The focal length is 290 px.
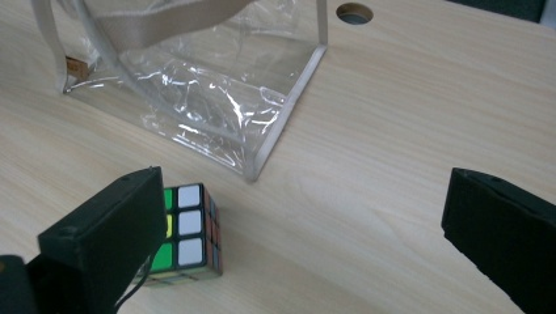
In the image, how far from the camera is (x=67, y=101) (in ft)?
1.017

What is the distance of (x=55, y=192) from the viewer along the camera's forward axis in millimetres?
256

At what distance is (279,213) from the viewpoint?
245 millimetres

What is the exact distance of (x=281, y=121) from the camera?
29.2 centimetres

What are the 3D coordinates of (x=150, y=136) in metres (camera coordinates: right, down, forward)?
(-0.128, -0.020, 0.286)

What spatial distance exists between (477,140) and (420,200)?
9.6 cm

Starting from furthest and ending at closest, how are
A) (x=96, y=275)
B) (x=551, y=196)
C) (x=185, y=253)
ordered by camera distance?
(x=551, y=196)
(x=185, y=253)
(x=96, y=275)

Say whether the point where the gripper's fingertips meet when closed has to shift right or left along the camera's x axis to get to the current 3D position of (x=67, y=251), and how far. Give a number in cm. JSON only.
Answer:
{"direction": "left", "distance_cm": 4.7}

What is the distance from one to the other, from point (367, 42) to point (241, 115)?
18.8 cm

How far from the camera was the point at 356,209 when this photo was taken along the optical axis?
0.807 ft

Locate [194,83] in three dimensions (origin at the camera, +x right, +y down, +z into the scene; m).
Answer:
(-0.093, -0.083, 0.322)

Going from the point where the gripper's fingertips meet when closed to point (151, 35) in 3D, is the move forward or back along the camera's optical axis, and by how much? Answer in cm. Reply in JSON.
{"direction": "forward", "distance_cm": 6.7}

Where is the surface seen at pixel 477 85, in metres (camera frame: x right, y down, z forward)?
(0.224, -0.079, 0.316)

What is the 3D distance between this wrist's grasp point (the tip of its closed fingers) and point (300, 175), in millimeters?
151

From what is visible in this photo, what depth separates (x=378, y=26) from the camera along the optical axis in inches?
14.52

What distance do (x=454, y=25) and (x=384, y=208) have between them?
284 mm

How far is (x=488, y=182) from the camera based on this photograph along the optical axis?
7.2 cm

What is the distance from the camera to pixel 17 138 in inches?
11.27

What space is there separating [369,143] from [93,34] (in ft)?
0.776

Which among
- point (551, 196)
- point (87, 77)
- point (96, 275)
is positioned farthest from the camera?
point (87, 77)

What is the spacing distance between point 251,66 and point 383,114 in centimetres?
15.9

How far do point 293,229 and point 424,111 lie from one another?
188mm

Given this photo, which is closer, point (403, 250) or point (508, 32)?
point (403, 250)

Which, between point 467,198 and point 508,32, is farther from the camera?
point 508,32

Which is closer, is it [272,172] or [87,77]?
[272,172]

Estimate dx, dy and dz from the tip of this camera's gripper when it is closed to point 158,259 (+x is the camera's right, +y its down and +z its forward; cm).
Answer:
(-8.2, 5.6, 6.1)

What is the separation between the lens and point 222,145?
279mm
